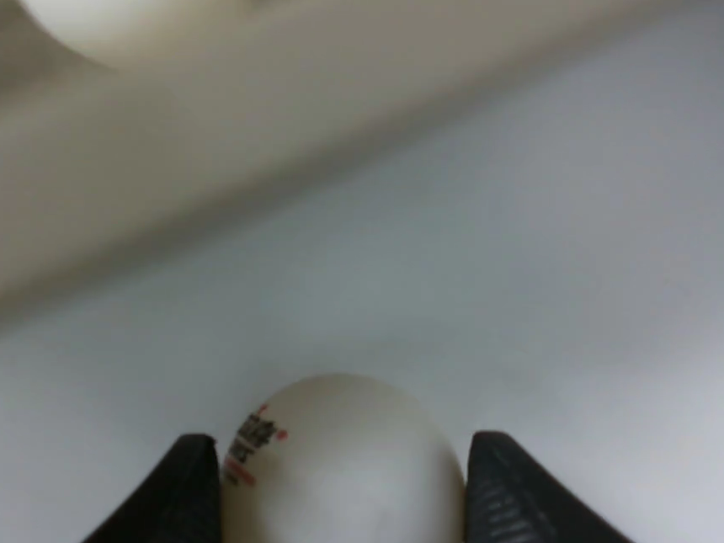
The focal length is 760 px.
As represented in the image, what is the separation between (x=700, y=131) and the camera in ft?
0.55

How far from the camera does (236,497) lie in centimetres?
10.7

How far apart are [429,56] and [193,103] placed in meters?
0.05

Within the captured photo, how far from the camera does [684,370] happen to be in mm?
162

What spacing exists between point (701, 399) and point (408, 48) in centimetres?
9.4

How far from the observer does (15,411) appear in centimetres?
13.5

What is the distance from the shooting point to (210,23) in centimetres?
14.2

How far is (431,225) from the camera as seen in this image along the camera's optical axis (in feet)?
0.50

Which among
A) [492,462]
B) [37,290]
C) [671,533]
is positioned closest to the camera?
[492,462]

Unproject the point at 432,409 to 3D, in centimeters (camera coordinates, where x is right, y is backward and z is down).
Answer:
(1.4, -15.0, 2.7)

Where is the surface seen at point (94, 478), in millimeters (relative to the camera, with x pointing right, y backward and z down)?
(-49, -137, 38)

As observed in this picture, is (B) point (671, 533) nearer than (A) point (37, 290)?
No

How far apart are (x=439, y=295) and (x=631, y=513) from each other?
0.06 m

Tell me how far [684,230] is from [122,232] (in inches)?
4.49

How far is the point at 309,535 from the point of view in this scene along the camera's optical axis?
0.10 m

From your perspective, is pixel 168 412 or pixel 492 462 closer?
pixel 492 462

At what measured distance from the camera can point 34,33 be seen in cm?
13.9

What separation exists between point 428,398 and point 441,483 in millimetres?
38

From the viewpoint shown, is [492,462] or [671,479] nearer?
[492,462]

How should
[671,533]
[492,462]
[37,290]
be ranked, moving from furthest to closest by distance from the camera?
[671,533], [37,290], [492,462]

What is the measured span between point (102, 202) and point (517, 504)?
9.2 cm

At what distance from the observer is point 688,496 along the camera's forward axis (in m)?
0.16

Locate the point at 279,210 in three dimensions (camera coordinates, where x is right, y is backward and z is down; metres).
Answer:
(-0.016, -0.148, -0.012)
